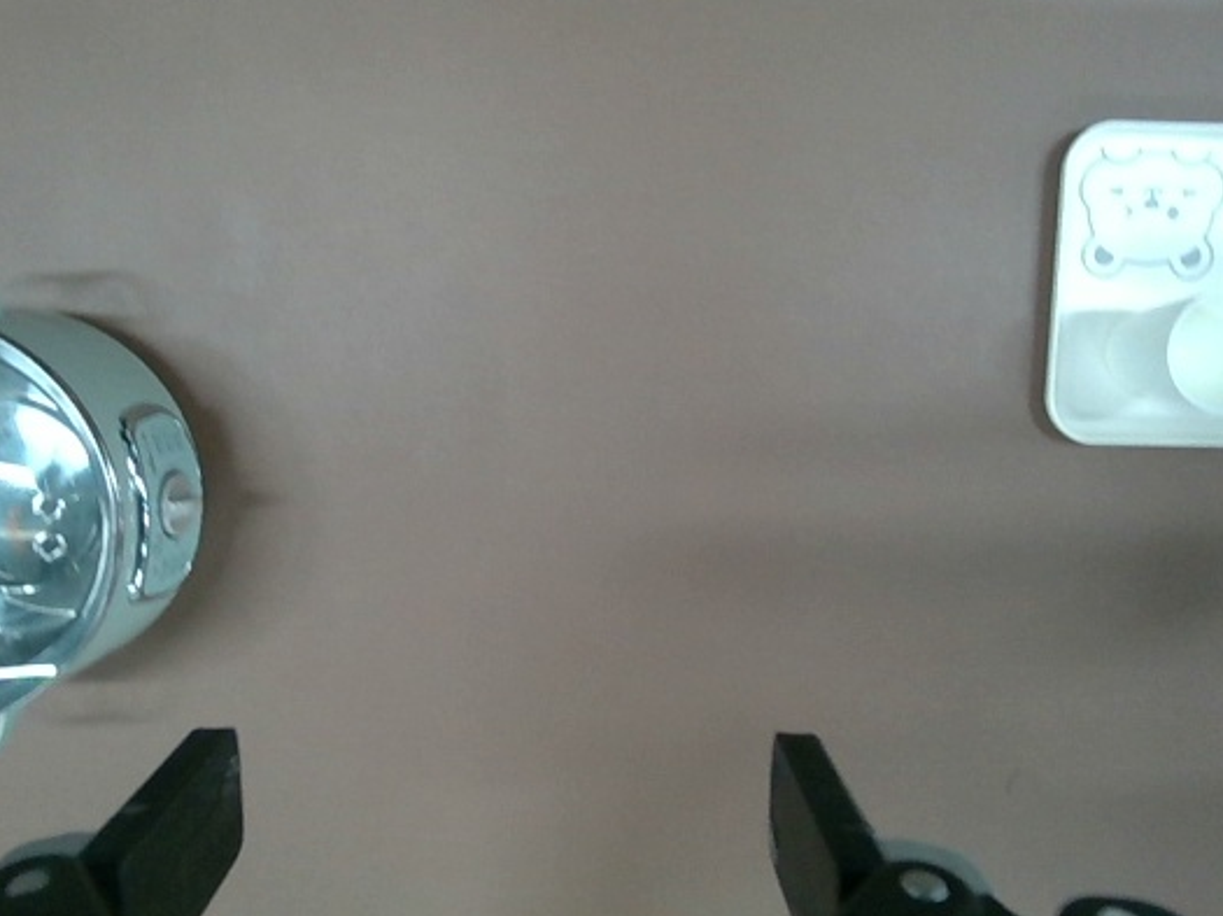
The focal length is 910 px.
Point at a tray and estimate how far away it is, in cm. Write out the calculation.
Location: (1114, 397)
Opposite edges: (1169, 446), (1176, 122)
Span in pixels = sqrt((1176 - 1169)^2 + (446 - 122)^2) = 324 px
Real span: about 22.6 cm
Depth = focal length * real span / span in pixels = 910 * 22.6 / 324 = 63.5 cm
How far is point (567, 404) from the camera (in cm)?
64.2
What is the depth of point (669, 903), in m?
0.68
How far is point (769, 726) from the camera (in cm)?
66.3
